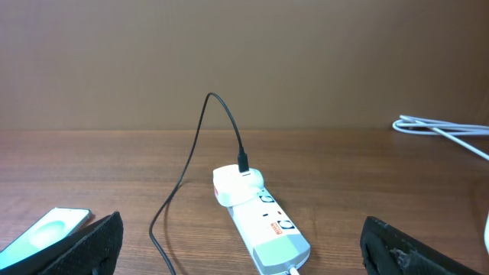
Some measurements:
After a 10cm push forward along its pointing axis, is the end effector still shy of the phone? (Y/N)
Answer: Y
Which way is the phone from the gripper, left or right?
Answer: left
